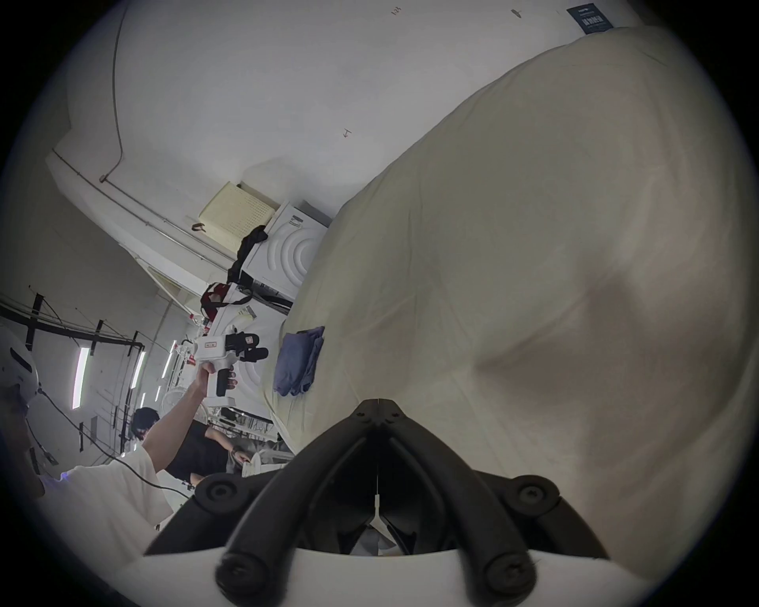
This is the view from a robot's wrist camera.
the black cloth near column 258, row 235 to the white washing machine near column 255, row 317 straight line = 466 millimeters
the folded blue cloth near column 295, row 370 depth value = 478 millimeters
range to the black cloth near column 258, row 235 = 1118 millimeters
